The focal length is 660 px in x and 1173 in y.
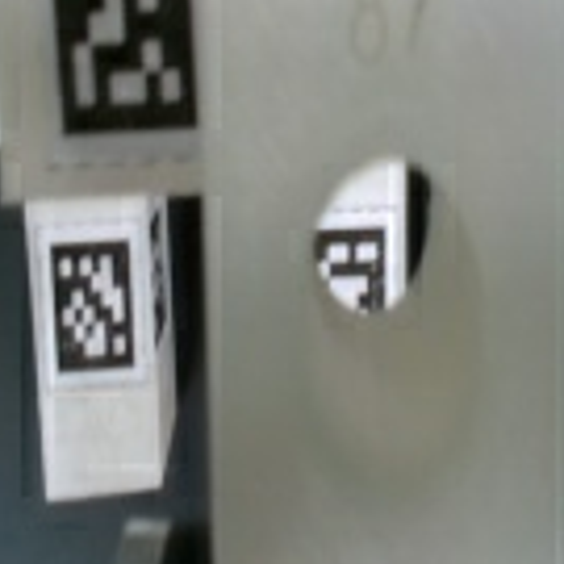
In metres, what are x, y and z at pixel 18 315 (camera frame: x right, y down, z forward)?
(-0.079, 0.005, 0.207)

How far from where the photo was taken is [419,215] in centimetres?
19.4

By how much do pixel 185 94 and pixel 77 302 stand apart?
0.09 m

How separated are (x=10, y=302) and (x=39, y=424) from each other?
0.02 metres

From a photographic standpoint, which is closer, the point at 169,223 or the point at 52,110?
the point at 52,110

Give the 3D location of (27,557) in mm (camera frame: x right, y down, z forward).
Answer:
(-80, 49, 219)

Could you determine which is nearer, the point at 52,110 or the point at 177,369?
the point at 52,110

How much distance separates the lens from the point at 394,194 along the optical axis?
0.17 metres

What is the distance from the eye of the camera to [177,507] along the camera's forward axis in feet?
0.71

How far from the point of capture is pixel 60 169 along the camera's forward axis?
10.1 centimetres

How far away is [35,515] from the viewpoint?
8.53 inches

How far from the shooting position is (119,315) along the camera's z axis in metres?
0.18

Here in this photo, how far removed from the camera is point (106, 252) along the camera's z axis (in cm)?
17.5

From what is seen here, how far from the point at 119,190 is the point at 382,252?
86 mm

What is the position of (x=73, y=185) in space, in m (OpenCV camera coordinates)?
(-0.031, -0.008, 0.101)

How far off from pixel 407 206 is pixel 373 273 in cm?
2.8

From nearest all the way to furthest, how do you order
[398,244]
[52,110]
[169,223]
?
[52,110] < [398,244] < [169,223]

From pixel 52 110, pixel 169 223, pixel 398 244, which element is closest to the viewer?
pixel 52 110

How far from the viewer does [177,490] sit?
0.709ft

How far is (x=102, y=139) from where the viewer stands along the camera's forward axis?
0.10 metres

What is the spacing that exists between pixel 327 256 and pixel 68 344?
2.72 inches

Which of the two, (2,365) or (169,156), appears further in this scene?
(2,365)
